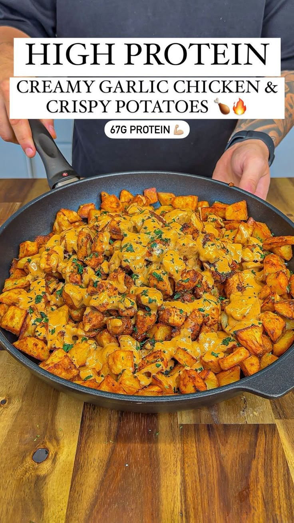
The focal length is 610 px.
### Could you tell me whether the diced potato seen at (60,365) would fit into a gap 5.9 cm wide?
yes

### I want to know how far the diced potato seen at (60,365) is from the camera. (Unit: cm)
The distance from the camera to the diced potato seen at (60,365) is 61.6 cm.

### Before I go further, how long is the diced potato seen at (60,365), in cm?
The length of the diced potato seen at (60,365) is about 3.4 cm.

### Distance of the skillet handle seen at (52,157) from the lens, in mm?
From where the picture was taken, the skillet handle seen at (52,157) is about 829 mm away.

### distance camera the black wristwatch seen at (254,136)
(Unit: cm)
From the viewpoint of this photo, the black wristwatch seen at (254,136) is 91.8 cm away.

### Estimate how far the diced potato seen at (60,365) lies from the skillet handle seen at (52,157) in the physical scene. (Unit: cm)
Measured point to point, the skillet handle seen at (52,157) and the diced potato seen at (60,365) are 32.8 cm apart.

